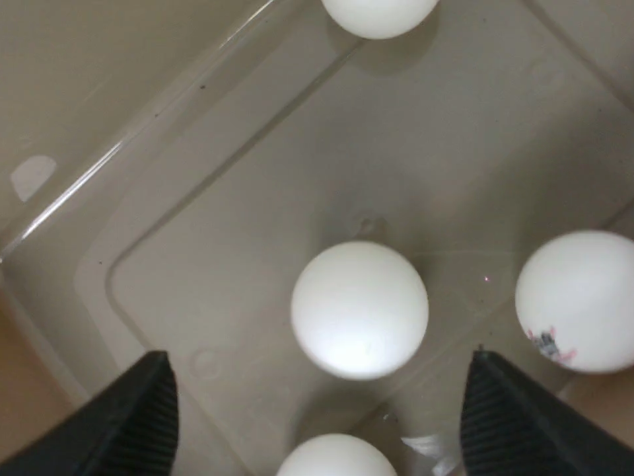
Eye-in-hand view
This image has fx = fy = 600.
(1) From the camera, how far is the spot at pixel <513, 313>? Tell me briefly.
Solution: Around 7.4in.
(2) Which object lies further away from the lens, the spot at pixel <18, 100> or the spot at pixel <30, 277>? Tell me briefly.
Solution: The spot at pixel <30, 277> is more distant.
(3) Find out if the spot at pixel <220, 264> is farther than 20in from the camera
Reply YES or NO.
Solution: NO
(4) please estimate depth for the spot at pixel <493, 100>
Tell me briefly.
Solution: Looks like 7.6in.
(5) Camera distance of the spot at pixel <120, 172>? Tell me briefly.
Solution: 8.4in from the camera.
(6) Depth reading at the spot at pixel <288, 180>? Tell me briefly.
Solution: Close to 8.0in.
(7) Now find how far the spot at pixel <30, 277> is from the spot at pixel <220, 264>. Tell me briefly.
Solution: About 2.8in.
